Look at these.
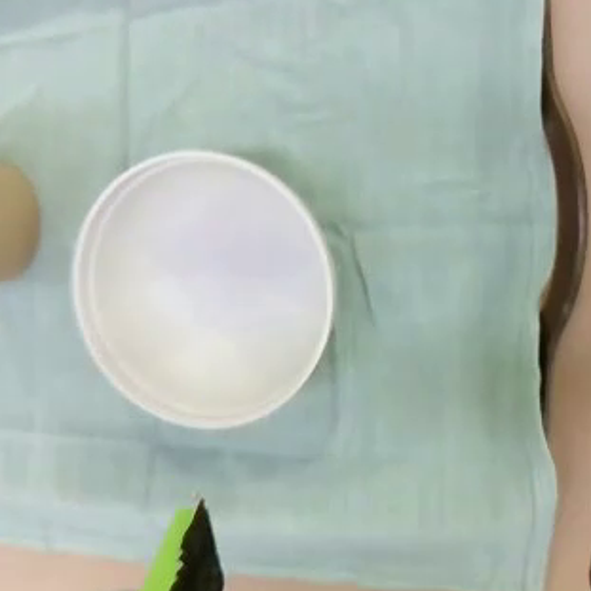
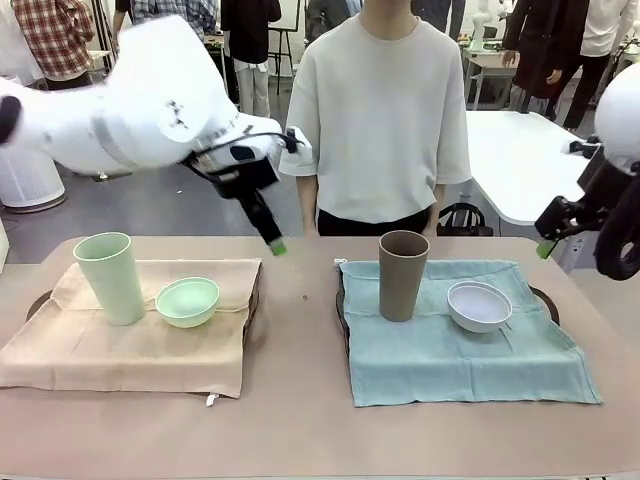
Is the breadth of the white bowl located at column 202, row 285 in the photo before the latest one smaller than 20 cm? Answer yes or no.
yes
